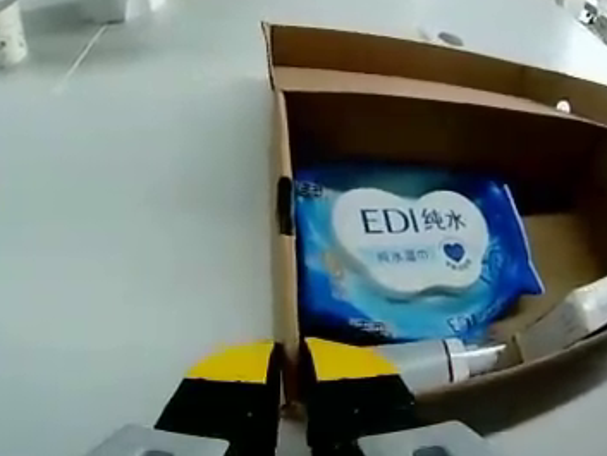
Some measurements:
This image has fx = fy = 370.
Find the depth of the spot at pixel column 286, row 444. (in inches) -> ~6.6in
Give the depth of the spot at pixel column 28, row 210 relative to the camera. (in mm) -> ~224mm
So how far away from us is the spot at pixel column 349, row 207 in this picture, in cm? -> ~21.8cm
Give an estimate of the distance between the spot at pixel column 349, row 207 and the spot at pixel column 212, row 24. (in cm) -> ~33.6cm
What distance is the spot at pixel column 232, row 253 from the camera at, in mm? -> ~230mm
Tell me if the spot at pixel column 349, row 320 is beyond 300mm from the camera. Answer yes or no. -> no
